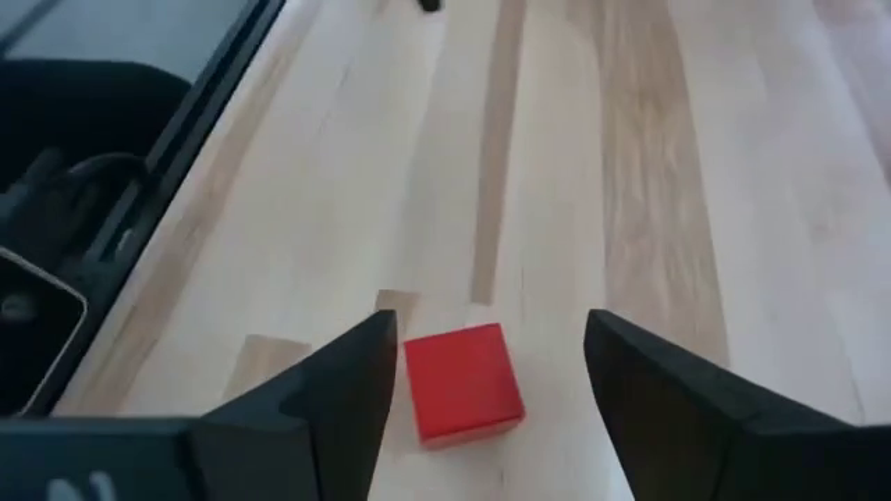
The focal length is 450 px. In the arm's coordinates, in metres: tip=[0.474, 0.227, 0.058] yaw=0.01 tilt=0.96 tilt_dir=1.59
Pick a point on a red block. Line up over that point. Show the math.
Red block: at (465, 391)
Going straight down, the gripper lands at: (488, 370)
Offset right in the image: about -0.007 m
Offset up in the image: about -0.006 m
Image right, in the arm's axes = (cos(yaw), sin(yaw)) = (cos(0.01), sin(0.01)) = (1.000, 0.010)
Image up, in the arm's axes = (-sin(yaw), cos(yaw)) = (-0.010, 1.000)
Move = offset right * image right + offset up * image up = -0.007 * (1.000, 0.010) + (-0.006) * (-0.010, 1.000) = (-0.007, -0.006) m
Target = tip + move = (0.474, 0.227) + (-0.007, -0.006) = (0.467, 0.221) m
Distance to move = sqrt((-0.007)^2 + (-0.006)^2) = 0.009 m
Lined up before the move (within 0.02 m)? 0.009 < 0.02, so yes
